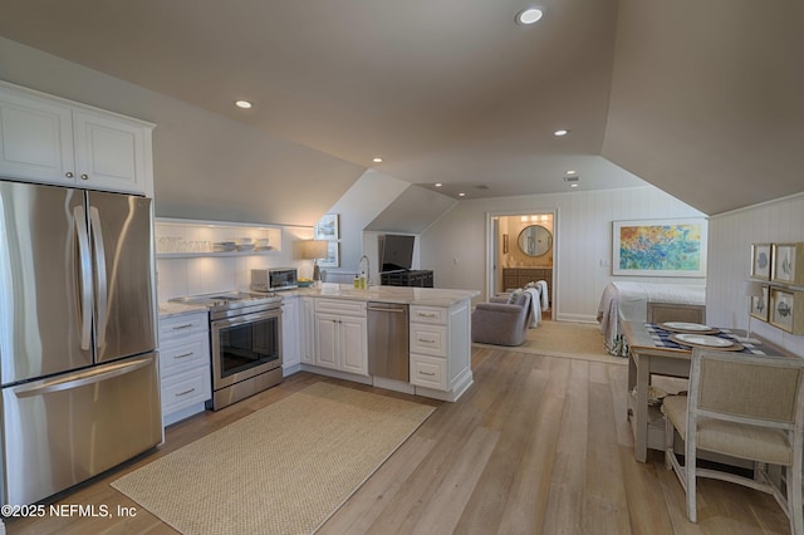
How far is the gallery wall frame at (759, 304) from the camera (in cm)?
254.9
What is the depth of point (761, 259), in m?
2.596
